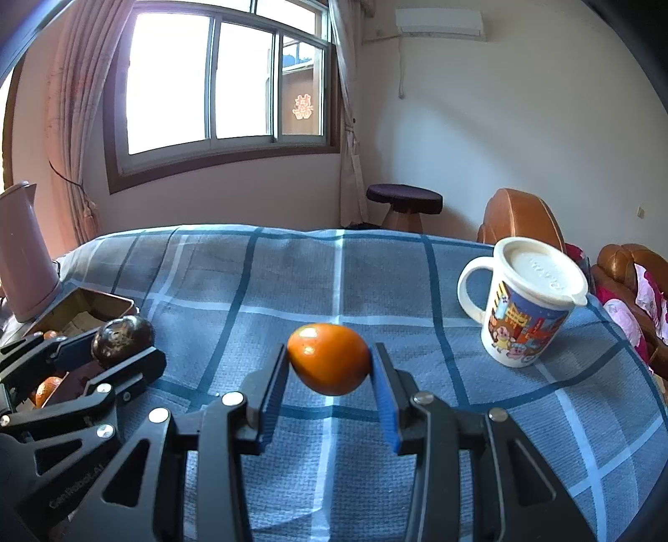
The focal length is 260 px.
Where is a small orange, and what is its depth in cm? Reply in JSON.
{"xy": [330, 358], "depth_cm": 10.5}
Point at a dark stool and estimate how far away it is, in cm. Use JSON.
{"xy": [407, 200], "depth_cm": 173.9}
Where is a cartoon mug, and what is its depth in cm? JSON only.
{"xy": [539, 284], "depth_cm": 14.8}
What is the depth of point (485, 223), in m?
1.544
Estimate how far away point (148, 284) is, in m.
0.276
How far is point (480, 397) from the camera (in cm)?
16.3
